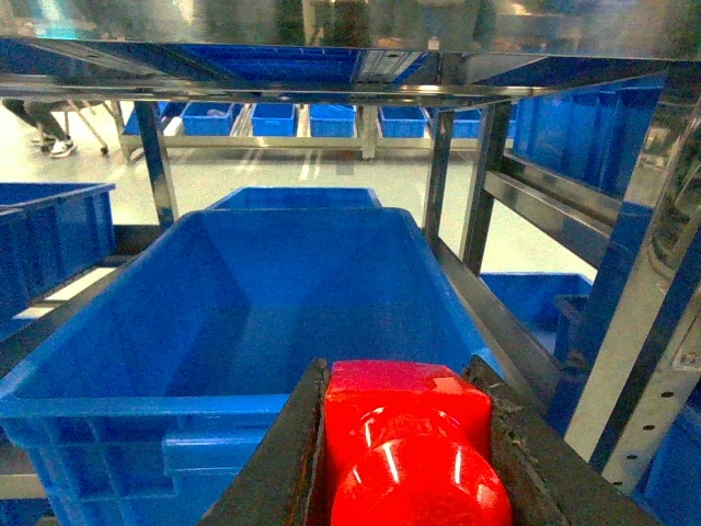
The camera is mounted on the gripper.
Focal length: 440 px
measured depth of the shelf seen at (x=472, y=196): 1042 millimetres
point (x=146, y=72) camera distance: 461 millimetres
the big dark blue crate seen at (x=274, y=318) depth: 683 millimetres
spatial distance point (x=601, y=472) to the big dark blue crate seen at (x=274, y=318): 478 millimetres
